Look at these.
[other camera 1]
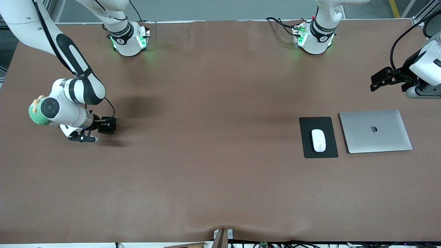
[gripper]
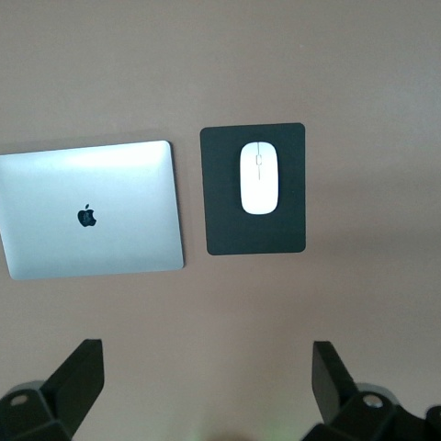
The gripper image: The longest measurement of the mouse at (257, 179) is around 4.5 inches.
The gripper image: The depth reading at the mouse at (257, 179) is 22.2 inches.
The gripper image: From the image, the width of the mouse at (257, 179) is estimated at 2.4 inches.
